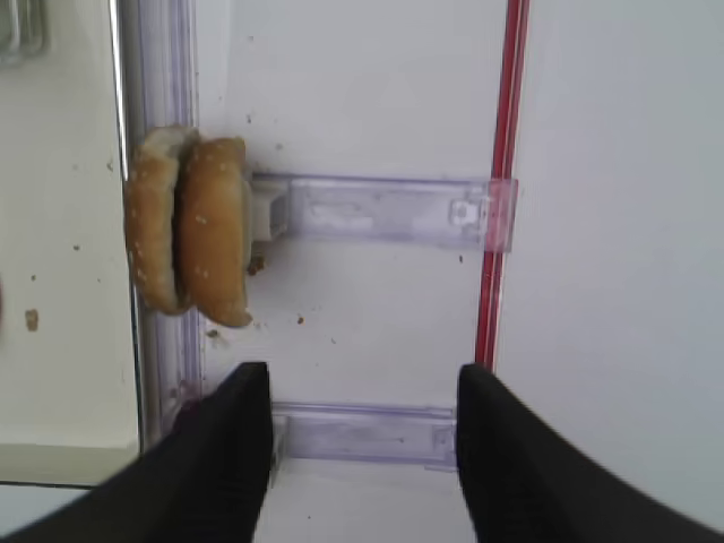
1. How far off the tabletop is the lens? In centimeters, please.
28.7
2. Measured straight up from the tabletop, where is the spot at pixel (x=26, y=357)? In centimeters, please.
0.0
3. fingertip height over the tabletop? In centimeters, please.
17.9
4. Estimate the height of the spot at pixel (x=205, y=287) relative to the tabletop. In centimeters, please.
8.7
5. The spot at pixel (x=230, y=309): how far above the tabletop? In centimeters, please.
8.3
